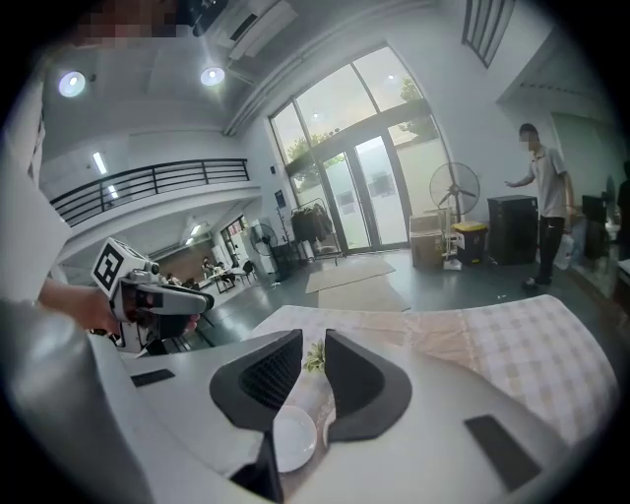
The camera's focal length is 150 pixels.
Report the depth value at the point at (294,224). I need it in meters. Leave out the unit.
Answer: 3.37
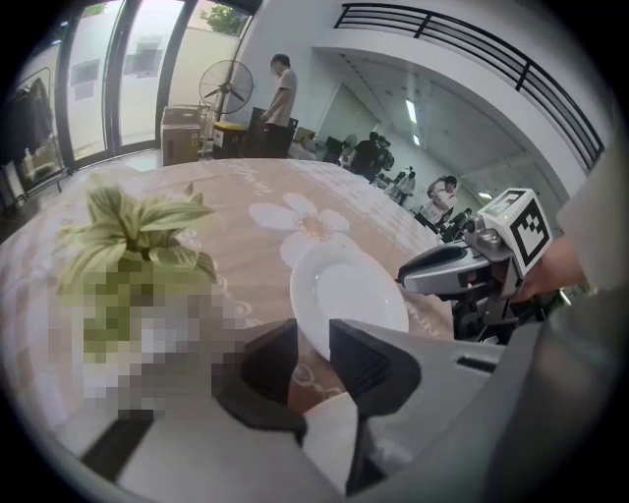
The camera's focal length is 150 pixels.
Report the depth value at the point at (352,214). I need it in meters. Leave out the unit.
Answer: 0.32
